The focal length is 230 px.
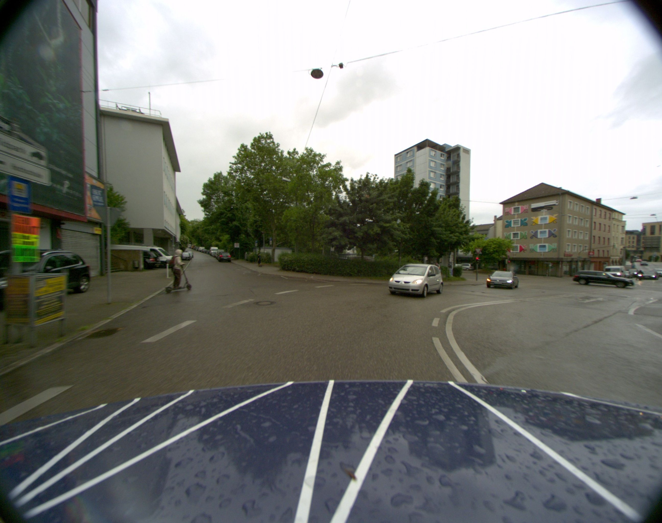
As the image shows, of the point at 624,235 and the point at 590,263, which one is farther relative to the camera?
the point at 624,235

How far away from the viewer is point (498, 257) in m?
47.2

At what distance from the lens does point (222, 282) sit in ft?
47.0

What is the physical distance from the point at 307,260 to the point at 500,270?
51720 millimetres

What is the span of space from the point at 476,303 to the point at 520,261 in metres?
52.4

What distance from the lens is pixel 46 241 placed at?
36.6 feet

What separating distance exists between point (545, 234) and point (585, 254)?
13007mm

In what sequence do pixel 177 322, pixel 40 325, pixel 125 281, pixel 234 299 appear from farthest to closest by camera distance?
pixel 125 281
pixel 234 299
pixel 177 322
pixel 40 325

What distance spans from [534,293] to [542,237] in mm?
41845

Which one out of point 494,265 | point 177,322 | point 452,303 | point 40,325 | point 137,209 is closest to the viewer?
point 40,325

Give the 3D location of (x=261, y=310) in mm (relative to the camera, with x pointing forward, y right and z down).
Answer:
(7551, -2291, 1499)

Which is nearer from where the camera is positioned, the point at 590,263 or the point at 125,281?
the point at 125,281

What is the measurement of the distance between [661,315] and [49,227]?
92.9 feet

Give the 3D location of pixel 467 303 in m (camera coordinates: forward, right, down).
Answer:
(10.26, 5.96, 1.74)

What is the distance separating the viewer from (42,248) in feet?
35.8

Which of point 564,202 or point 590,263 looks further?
point 590,263

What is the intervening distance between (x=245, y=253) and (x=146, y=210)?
2218cm

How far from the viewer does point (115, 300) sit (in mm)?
8983

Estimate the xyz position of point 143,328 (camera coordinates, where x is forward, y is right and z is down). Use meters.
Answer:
(5.85, -4.76, 1.61)

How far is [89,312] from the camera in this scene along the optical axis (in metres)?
7.15

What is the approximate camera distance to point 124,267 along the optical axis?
19.2 m

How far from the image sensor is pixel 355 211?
1961 cm

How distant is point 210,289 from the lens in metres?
11.7
